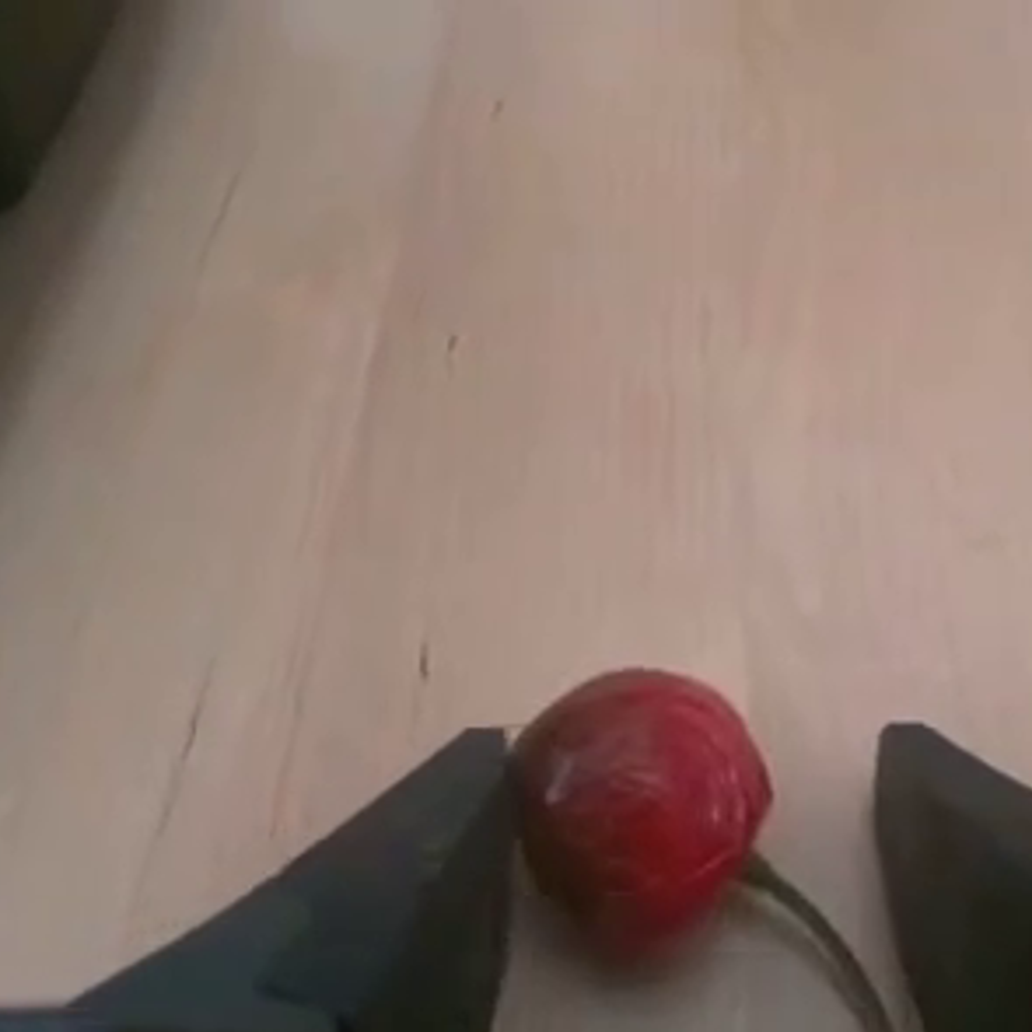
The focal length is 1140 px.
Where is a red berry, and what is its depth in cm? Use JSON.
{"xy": [638, 767], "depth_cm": 8.6}
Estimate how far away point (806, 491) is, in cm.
10.8
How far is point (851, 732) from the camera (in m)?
0.096
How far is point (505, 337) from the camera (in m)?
0.120
